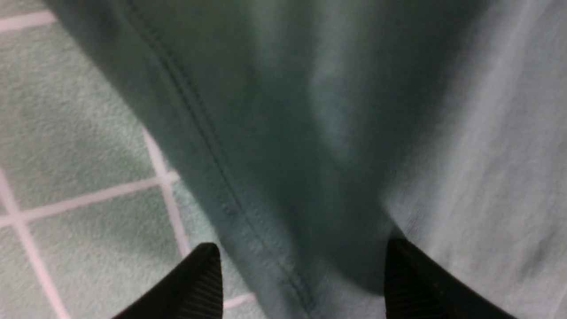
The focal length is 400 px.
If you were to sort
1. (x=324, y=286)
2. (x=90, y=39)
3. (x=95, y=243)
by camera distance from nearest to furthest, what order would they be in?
(x=90, y=39), (x=95, y=243), (x=324, y=286)

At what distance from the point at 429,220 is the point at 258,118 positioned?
71mm

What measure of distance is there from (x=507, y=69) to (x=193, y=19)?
0.097 m

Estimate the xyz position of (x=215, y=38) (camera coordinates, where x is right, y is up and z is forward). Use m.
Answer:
(-0.020, 0.033, 0.103)

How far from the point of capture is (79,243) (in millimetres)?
118

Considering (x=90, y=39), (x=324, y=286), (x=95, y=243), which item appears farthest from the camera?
(x=324, y=286)

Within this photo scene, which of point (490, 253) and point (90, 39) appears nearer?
point (90, 39)

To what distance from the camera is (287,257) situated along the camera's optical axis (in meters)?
0.133

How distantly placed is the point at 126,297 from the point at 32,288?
2.6cm

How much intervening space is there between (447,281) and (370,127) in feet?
0.165

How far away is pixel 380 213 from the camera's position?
0.134m

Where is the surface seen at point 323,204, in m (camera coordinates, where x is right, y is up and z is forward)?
(0.010, -0.012, 0.129)

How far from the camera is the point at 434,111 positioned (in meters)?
0.125

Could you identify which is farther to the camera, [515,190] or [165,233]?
[515,190]

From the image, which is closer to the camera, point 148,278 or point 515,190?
point 148,278

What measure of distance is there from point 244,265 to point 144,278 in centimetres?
3.1

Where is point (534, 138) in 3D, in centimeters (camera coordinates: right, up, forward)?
(8.5, 1.0, 14.1)

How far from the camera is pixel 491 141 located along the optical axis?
0.137 meters

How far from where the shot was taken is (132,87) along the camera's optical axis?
104mm

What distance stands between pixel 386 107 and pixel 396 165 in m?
0.020

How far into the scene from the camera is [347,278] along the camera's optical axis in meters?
0.141

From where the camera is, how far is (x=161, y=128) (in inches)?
4.31

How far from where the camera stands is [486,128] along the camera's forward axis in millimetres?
134
